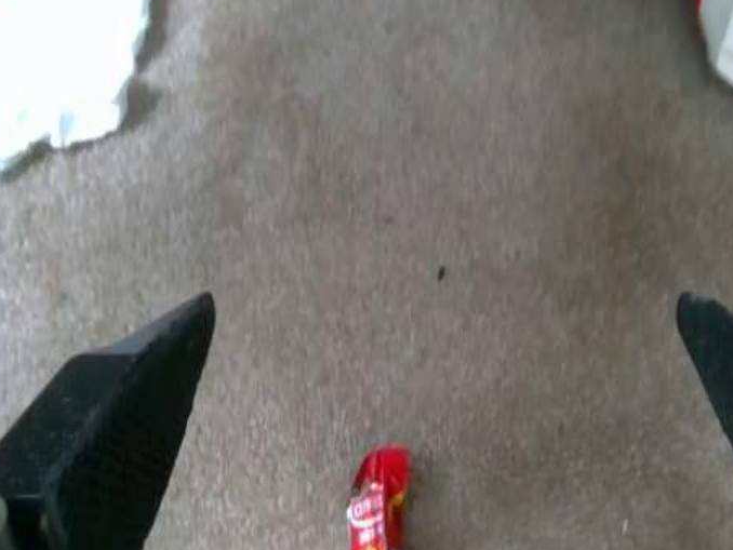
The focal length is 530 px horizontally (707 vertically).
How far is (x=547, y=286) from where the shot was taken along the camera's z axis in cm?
23.6

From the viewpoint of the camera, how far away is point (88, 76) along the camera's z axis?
1.054 feet

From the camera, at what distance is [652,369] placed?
8.60 inches

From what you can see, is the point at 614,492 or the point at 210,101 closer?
the point at 614,492

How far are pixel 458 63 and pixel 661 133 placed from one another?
104 mm

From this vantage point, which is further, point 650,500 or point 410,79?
point 410,79

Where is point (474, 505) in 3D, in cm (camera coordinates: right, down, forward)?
(4.6, 7.4, 21.9)

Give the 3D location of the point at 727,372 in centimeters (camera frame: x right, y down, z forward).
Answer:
(6.8, 1.4, 9.4)

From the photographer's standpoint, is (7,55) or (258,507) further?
(7,55)

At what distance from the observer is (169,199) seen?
0.29 m

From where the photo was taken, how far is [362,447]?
23.4cm

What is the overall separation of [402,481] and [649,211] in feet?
0.48

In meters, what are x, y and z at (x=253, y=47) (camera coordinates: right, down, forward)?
(-0.064, -0.097, 0.306)

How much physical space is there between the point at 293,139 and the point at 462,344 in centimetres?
12.2

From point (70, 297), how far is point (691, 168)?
0.32 metres

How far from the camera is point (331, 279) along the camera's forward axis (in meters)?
0.26

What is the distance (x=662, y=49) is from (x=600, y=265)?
0.309ft

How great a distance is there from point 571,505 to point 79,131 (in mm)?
301

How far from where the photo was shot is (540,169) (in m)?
0.25

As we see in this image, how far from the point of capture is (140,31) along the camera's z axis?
326mm

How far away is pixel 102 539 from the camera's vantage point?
0.272 ft
